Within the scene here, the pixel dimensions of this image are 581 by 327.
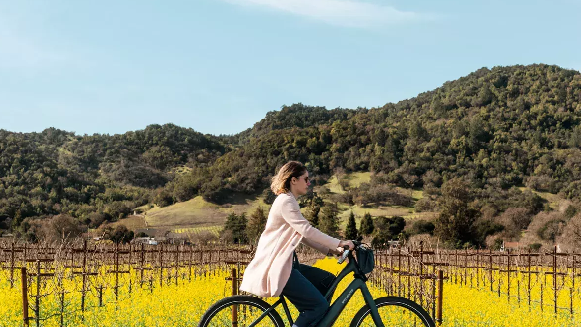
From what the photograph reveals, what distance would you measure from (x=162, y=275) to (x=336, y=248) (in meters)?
26.4

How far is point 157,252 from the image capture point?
150ft

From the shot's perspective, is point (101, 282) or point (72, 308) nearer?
point (72, 308)

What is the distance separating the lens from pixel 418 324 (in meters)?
7.33

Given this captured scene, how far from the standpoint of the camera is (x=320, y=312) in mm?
6571

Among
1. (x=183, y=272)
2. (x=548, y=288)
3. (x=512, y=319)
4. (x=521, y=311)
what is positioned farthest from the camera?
(x=183, y=272)

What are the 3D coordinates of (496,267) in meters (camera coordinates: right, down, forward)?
(11.84, 5.97, 42.12)

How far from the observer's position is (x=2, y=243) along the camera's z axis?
41.7 metres

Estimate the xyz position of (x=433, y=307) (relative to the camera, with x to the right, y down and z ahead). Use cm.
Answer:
(245, 246, 1253)

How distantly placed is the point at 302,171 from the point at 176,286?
51.1ft

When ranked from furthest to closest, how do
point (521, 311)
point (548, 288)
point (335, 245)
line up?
point (548, 288) > point (521, 311) > point (335, 245)

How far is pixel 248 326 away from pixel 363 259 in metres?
1.22

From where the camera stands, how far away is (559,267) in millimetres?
36454

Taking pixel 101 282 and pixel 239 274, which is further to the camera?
pixel 239 274

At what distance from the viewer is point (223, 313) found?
7.06 m

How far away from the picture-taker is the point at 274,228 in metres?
6.74

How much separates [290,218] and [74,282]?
56.9 feet

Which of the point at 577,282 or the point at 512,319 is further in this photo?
the point at 577,282

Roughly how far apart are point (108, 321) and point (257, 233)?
62967 millimetres

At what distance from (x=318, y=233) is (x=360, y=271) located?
0.57m

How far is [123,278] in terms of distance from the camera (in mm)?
29861

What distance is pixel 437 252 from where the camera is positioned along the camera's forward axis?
2971 cm

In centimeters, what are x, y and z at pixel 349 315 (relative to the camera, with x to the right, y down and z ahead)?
(107, 276, 1337)
